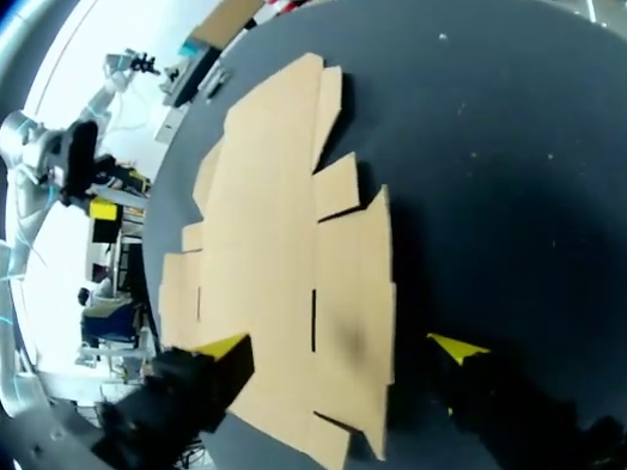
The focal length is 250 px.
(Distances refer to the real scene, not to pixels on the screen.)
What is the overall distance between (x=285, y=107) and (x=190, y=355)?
250 millimetres

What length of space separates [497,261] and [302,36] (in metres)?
0.389

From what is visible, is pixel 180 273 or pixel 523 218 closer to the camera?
pixel 523 218

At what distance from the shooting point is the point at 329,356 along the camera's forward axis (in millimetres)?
148

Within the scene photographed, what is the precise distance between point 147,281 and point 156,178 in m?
0.338

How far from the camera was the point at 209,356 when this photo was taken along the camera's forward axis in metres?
0.072

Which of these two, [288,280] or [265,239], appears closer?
[288,280]

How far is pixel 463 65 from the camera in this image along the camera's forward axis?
12.9cm

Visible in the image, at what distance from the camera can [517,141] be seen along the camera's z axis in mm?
102

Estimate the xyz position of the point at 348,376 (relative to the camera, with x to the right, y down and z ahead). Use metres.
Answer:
(0.020, 0.086, 0.135)

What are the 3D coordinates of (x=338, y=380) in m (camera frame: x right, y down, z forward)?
(0.014, 0.092, 0.139)

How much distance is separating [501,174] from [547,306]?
76mm

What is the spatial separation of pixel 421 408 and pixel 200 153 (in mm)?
467

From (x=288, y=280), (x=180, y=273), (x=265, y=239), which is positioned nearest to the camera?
(x=288, y=280)

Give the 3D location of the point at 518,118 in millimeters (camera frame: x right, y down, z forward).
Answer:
(122, -73, 101)

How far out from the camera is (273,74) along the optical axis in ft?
1.004

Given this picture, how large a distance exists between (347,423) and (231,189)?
255 millimetres

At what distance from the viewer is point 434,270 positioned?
0.402ft

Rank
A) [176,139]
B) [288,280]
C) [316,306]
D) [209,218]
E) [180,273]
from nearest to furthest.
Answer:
[316,306] < [288,280] < [209,218] < [180,273] < [176,139]

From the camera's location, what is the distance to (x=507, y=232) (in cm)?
10.0

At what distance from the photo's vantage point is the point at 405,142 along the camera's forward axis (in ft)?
0.496

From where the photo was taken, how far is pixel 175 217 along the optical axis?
0.418 metres

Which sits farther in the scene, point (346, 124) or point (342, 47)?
point (342, 47)
